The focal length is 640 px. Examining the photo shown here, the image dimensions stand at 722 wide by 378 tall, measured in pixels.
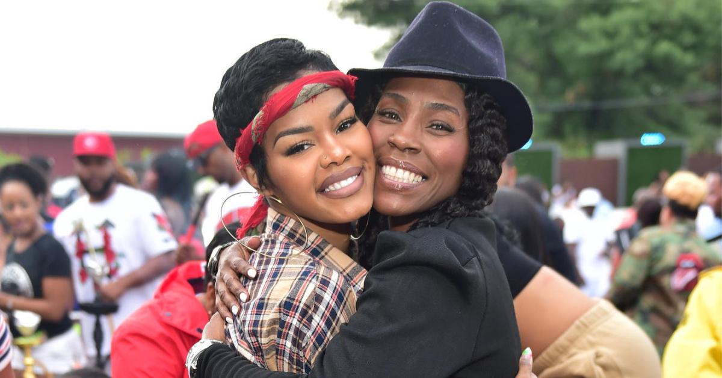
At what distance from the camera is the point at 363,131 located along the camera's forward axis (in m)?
2.13

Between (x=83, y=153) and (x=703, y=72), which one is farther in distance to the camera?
(x=703, y=72)

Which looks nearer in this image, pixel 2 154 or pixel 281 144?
pixel 281 144

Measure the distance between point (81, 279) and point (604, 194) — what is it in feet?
56.7

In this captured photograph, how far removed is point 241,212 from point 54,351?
2069 millimetres

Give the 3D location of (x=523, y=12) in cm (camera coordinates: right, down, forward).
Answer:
(655, -711, 2592)

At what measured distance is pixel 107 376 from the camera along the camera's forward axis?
337 cm

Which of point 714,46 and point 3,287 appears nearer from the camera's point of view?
point 3,287

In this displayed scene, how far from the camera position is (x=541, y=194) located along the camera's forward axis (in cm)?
660

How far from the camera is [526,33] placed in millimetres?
25781

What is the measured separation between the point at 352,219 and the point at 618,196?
18.5 metres

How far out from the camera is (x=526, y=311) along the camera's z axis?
8.82 feet

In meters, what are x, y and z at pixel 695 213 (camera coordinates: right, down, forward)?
(2.69, 0.20, 5.17)

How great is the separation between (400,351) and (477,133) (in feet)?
2.71

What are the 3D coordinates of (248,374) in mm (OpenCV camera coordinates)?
(-309, 507, 1766)

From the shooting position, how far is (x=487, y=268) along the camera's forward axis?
183cm

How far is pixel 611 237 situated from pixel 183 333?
755 cm

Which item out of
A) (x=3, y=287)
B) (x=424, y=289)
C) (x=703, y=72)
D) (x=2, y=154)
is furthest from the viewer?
(x=703, y=72)

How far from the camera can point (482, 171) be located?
2.12 metres

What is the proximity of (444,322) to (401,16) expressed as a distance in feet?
77.2

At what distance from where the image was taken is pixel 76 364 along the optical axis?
491 cm

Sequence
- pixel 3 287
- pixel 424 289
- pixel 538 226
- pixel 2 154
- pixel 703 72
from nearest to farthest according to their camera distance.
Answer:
pixel 424 289
pixel 538 226
pixel 3 287
pixel 2 154
pixel 703 72

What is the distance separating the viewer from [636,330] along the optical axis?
2.95 m
